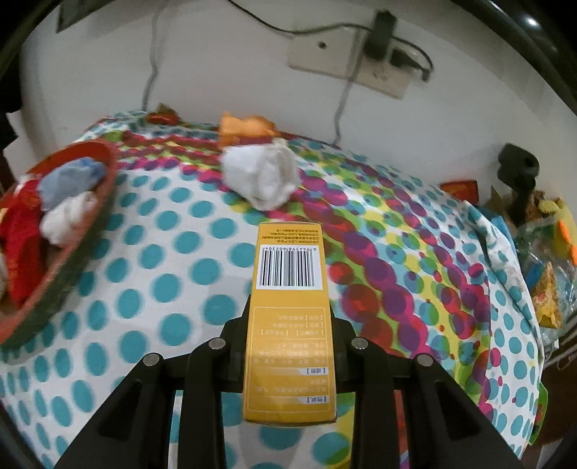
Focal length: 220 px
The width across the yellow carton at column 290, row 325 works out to 2.8 cm.
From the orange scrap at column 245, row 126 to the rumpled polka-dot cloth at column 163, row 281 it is 21.0 cm.
